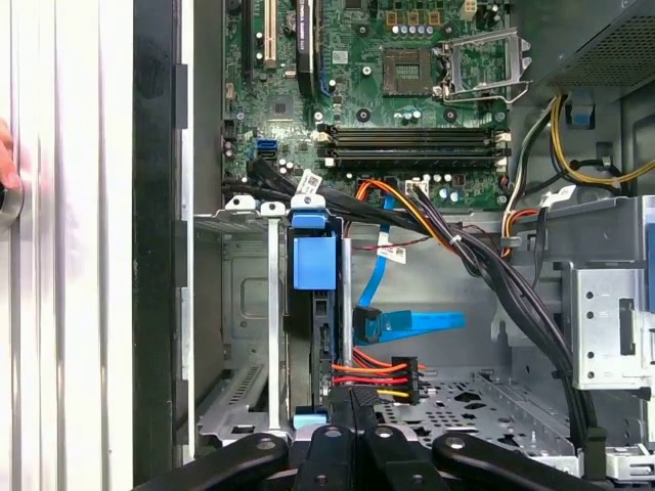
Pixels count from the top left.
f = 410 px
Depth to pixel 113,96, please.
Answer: Estimated at 36.7 centimeters.
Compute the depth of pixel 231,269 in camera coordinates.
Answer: It's roughly 36.0 centimeters from the lens.
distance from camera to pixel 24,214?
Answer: It's about 36.4 centimeters away.
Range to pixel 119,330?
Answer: 36.4 centimeters.
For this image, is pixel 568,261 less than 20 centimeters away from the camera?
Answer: no
